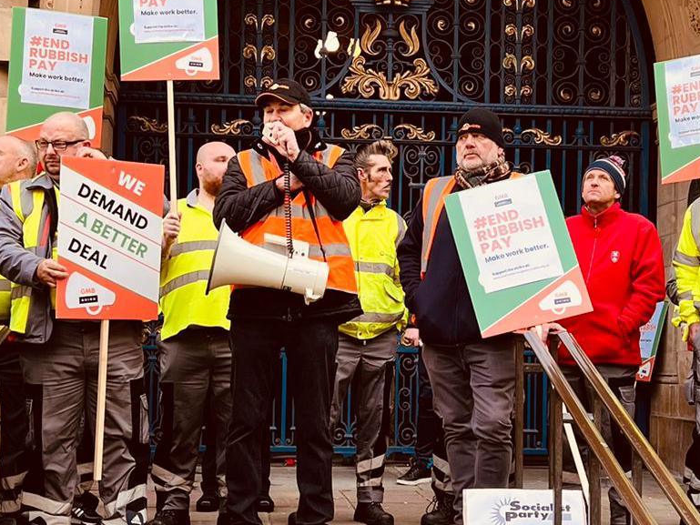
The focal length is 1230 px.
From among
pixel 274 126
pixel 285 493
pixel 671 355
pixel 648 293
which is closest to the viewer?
pixel 274 126

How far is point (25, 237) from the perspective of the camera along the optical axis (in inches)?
241

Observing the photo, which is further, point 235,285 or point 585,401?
point 585,401

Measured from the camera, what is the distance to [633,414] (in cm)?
917

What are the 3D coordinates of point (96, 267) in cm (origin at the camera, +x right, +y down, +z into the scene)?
(-120, 2, 588)

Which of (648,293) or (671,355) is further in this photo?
(671,355)

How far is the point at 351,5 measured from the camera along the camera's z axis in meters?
10.5

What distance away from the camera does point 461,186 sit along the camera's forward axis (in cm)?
614

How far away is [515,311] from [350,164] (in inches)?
40.5

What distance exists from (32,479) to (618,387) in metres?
3.13

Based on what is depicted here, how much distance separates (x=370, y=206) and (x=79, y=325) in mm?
2443

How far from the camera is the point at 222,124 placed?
10.2 metres

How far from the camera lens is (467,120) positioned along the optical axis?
6.11 metres

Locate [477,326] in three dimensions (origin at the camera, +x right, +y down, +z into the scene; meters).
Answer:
(0.62, 0.31, 5.96)

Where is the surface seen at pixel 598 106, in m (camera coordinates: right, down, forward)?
(2.13, -1.34, 10.57)

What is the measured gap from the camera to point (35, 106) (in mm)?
7366

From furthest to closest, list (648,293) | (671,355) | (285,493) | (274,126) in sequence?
1. (671,355)
2. (285,493)
3. (648,293)
4. (274,126)

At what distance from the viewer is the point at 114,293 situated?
5890mm

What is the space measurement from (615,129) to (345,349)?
13.8 ft

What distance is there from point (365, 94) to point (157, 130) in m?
1.77

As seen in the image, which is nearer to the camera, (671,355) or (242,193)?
(242,193)

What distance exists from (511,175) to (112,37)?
199 inches

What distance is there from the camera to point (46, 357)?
5968 millimetres
